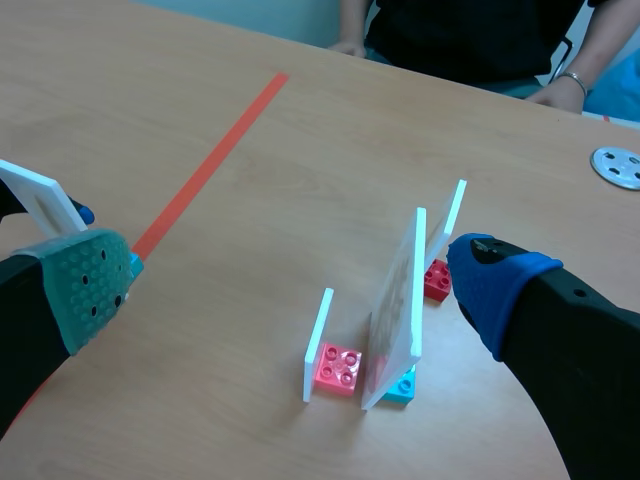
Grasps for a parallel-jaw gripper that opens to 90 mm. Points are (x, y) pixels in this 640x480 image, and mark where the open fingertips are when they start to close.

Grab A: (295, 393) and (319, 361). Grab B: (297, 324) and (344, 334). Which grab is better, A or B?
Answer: B

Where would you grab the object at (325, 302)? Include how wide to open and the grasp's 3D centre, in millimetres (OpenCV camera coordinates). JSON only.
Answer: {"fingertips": [[298, 335], [337, 346]], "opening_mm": 28, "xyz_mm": [-6, 73, 277]}

